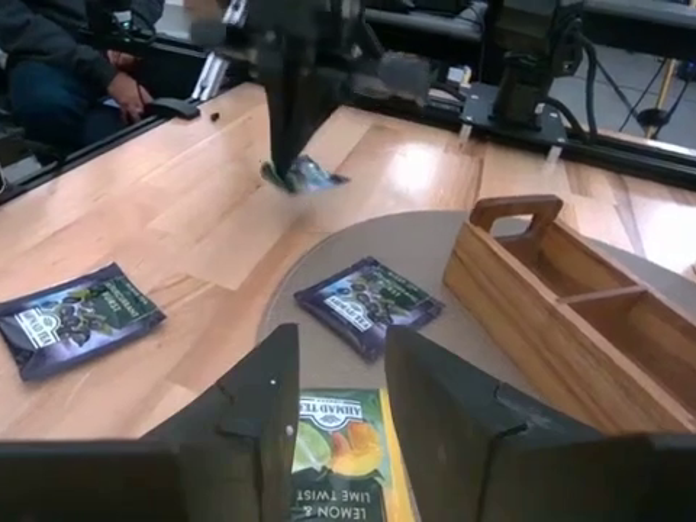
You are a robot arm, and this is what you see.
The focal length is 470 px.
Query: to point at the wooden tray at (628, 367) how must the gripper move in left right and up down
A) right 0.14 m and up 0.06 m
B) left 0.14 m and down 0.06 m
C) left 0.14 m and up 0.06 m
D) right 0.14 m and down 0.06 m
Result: D
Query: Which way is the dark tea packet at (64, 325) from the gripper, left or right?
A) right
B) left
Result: B
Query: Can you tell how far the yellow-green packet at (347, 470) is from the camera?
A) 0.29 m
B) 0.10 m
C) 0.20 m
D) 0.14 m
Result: C
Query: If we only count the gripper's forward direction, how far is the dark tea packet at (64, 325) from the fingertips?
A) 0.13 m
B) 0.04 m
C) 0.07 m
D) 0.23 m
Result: A
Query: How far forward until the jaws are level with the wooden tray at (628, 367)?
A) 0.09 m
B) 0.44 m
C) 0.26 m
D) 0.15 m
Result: A
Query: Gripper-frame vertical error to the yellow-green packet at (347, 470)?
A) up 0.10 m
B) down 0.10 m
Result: B
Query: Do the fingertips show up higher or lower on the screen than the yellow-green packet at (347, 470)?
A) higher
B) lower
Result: A
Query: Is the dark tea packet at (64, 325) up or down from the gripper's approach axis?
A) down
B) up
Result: A
